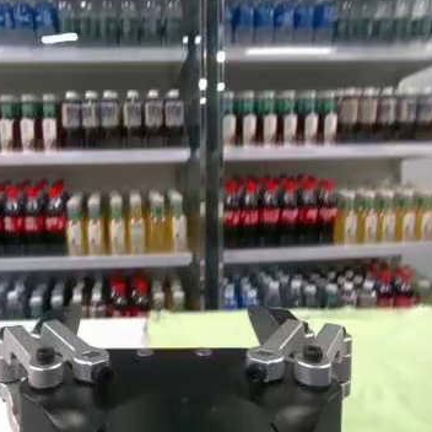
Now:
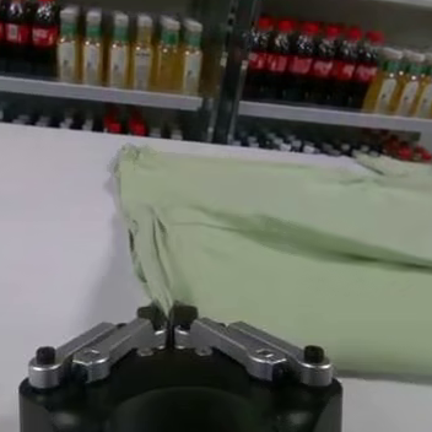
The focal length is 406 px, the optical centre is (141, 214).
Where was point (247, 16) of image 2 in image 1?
[215, 188]
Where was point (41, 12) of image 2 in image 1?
[51, 204]
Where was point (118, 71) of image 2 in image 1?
[118, 242]
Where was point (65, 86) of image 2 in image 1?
[75, 260]
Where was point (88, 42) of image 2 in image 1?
[91, 222]
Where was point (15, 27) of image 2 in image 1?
[32, 219]
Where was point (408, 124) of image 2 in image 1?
[378, 250]
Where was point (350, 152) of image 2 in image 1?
[336, 280]
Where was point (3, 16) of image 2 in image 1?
[22, 211]
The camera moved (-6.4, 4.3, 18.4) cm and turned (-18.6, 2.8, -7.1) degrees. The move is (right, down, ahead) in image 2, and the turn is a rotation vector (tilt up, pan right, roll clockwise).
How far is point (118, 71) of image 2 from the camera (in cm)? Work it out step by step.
Match in image 1: (118, 242)
Lens distortion: small
Corrected for the turn = (118, 242) rotated by (18.6, -2.8, 7.1) degrees = (102, 103)
Parallax in y = 103 − 71 = 32 px
Pixels from centre = 103 − 214 = -111 px
Depth = (focal length × move down − pixels from centre × move ahead) ÷ parallax = (406 × 4.3 − (-111) × 18.4) ÷ 32 = (1745.8 − (-2042.4)) ÷ 32 = 3788.2 ÷ 32 = 118.4 cm
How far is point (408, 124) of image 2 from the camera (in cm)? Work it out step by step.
Match in image 1: (378, 250)
Lens distortion: small
Corrected for the turn = (378, 250) rotated by (18.6, -2.8, 7.1) degrees = (357, 145)
Parallax in x = 357 − 408 = -51 px
Pixels from centre = 357 − 141 = 216 px
Depth = (focal length × move right − pixels from centre × move ahead) ÷ parallax = (406 × (-6.4) − 216 × 18.4) ÷ (-51) = (-2598.4 − 3974.4) ÷ (-51) = -6572.8 ÷ (-51) = 128.9 cm
